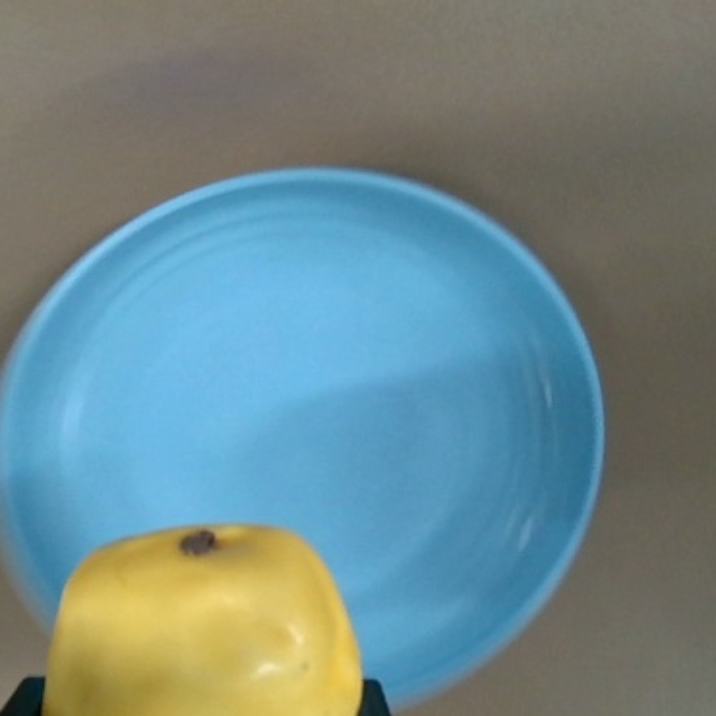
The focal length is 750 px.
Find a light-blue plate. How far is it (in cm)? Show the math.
Location: (324, 353)
Edge pixels: (11, 350), (595, 488)
Size in the image = sqrt((595 - 11)^2 + (488 - 350)^2) = 600 px
Real size ≈ 19.1 cm
Depth = focal length * real size / size in the image = 750 * 19.1 / 600 = 23.9 cm
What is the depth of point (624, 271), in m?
0.241
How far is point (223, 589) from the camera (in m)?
0.130
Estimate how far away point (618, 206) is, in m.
0.233
